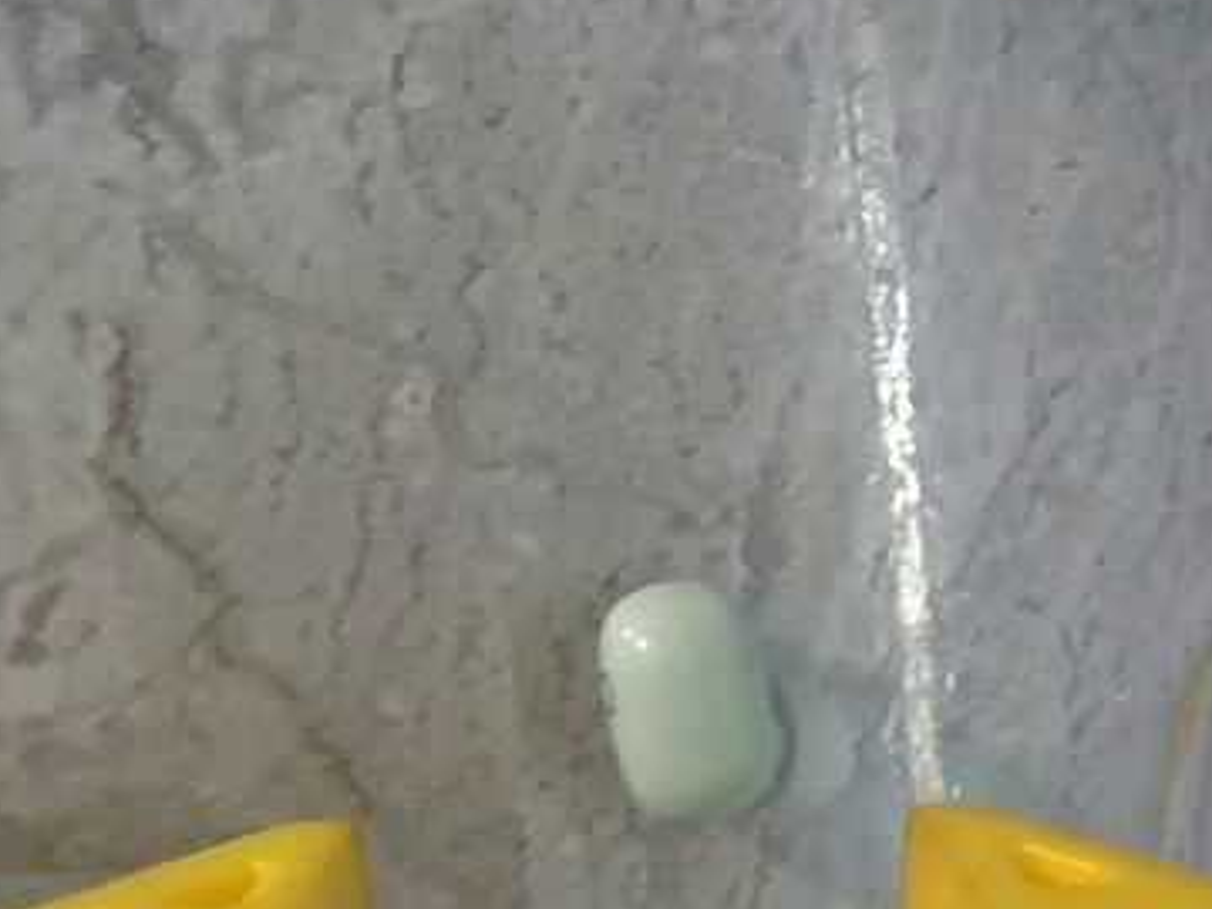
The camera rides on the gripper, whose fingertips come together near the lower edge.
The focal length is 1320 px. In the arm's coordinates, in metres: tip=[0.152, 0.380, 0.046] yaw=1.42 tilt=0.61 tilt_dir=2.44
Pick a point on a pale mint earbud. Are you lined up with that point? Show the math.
Pale mint earbud: at (691, 712)
Where the gripper would land, going straight down: (527, 788)
Gap right in the image ≈ 0.015 m
Gap up in the image ≈ 0.006 m
Image right, in the arm's axes = (cos(yaw), sin(yaw)) = (cos(1.42), sin(1.42)) = (0.150, 0.989)
Image up, in the arm's axes = (-sin(yaw), cos(yaw)) = (-0.989, 0.150)
Move = gap right × image right + gap up × image up = 0.015 × (0.150, 0.989) + 0.006 × (-0.989, 0.150) = (-0.004, 0.016) m
Goal = tip + move = (0.152, 0.380) + (-0.004, 0.016) = (0.148, 0.396) m
Distance to move = √((-0.004)² + 0.016²) = 0.016 m
Lined up (within 0.02 m)? 0.016 < 0.02, so yes
